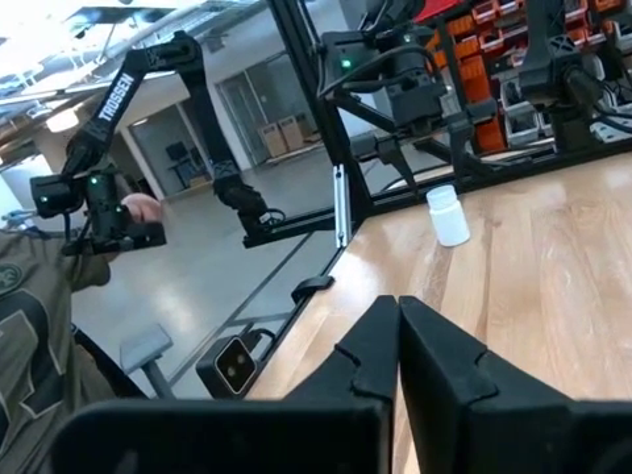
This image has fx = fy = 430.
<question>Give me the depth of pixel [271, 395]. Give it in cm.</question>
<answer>40.6 centimeters, roughly.</answer>
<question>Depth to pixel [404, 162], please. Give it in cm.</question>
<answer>The depth is 52.8 centimeters.</answer>
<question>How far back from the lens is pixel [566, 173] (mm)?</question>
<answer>593 millimeters, roughly.</answer>
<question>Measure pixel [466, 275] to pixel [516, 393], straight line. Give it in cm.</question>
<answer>Approximately 42.2 centimeters.</answer>
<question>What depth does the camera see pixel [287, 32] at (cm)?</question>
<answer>I'd say 69.3 centimeters.</answer>
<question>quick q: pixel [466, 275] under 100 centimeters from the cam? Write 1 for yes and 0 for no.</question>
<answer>1</answer>
